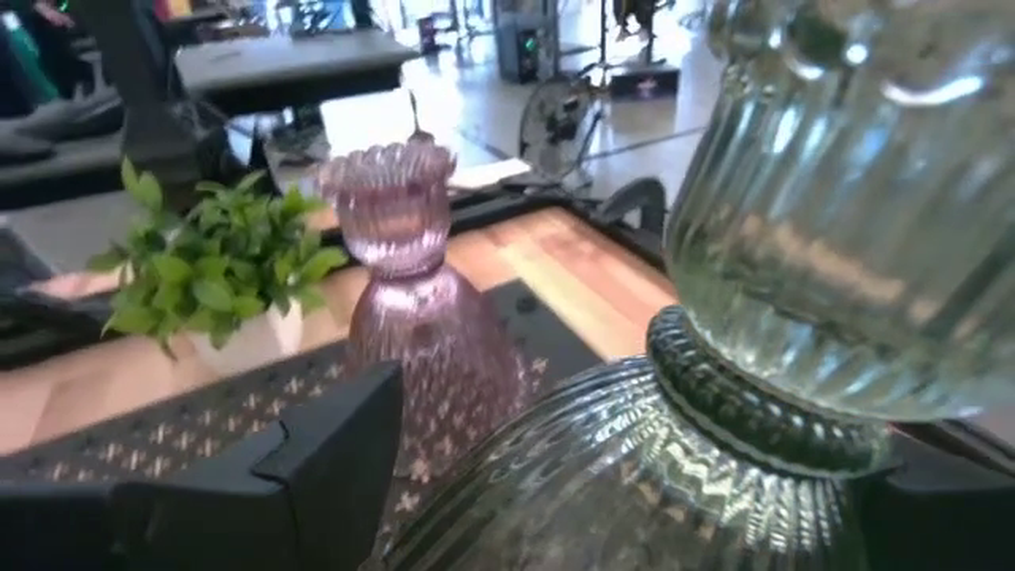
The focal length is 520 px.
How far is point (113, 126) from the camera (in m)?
0.888
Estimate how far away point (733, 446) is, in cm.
6.6
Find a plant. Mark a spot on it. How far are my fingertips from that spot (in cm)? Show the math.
Where the fingertips would meet: at (553, 376), depth: about 10.9 cm
Plant: at (227, 260), depth: about 34.2 cm
Forward = object depth - fingertip depth = 34.2 - 10.9 = 23.3 cm
Right of the fingertips: about -19.4 cm
Down from the fingertips: about -3.7 cm
Total distance = sqrt(forward^2 + right^2 + down^2) = sqrt(23.3^2 + (-19.4)^2 + (-3.7)^2) = 30.5 cm
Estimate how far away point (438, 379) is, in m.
0.162
